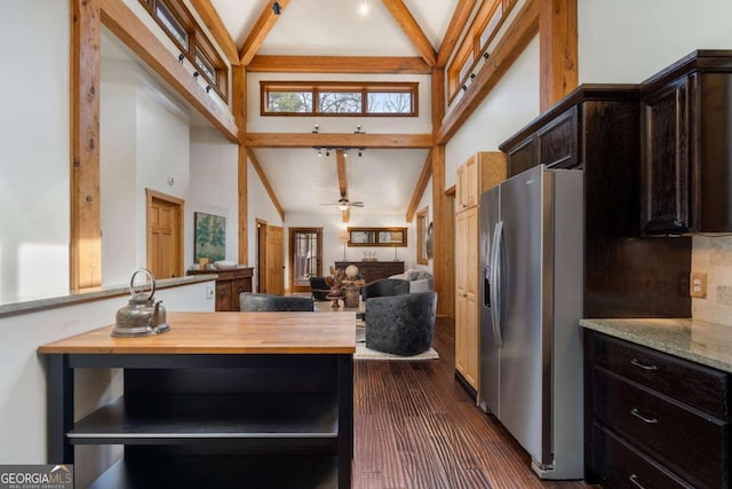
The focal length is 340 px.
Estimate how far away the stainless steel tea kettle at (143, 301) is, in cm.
149.0
